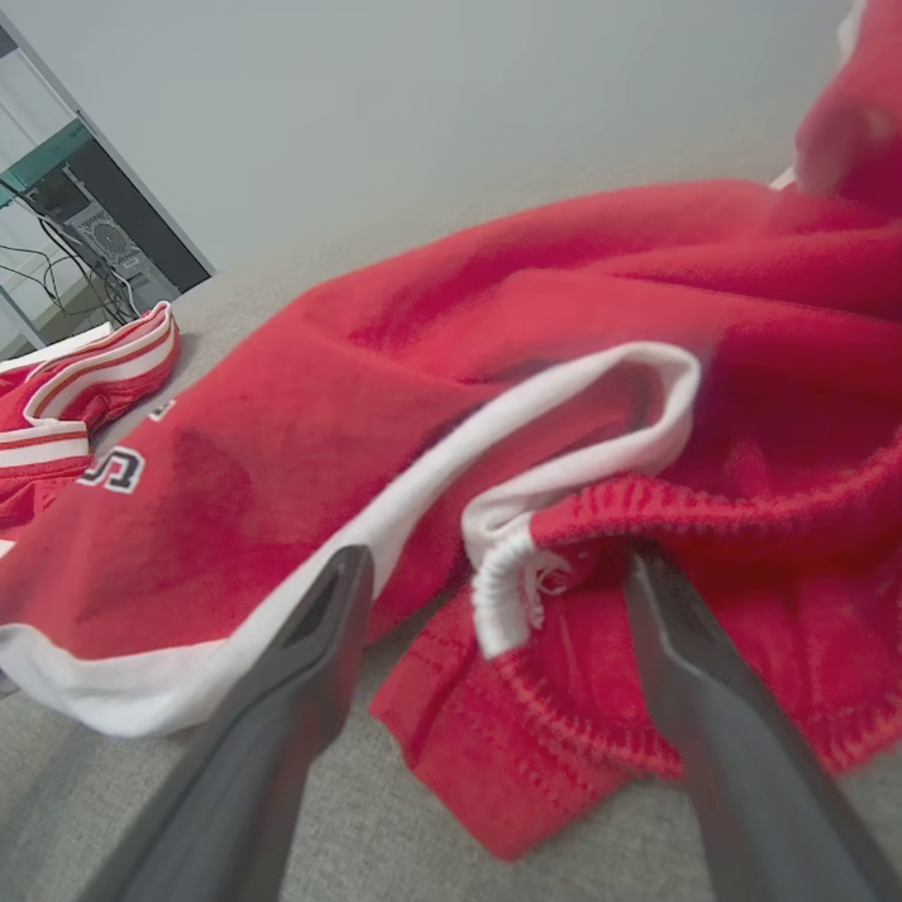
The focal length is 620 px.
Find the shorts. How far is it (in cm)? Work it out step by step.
Location: (693, 330)
Edges: (557, 203), (849, 770)
Size in pixels = √((849 − 557)² + (770 − 203)²) = 638 px
True size ≈ 9.8 cm
Depth = focal length × true size ÷ size in pixels = 620 × 9.8 ÷ 638 = 9.5 cm
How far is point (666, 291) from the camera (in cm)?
9.3
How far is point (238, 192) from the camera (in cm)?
78.4
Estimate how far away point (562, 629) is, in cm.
9.9
